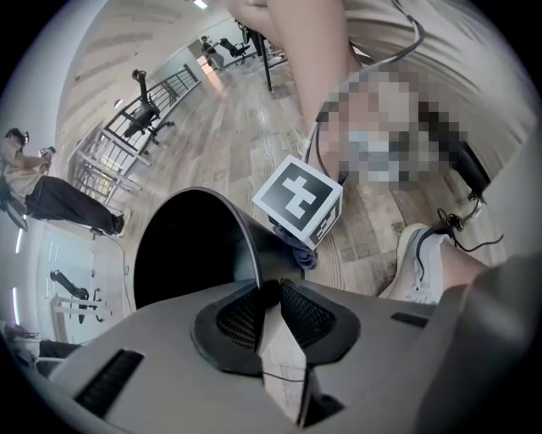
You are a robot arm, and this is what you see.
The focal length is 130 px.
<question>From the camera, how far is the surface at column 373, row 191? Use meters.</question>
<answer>0.293 meters</answer>
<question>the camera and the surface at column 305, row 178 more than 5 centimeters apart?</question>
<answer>Yes</answer>
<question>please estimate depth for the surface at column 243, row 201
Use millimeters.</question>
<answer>423 millimeters</answer>
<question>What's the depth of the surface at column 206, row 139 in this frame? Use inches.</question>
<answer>27.6 inches</answer>
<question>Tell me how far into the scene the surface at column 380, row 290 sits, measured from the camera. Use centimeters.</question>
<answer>21.6 centimeters</answer>
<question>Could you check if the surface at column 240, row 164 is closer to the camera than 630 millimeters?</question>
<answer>Yes</answer>
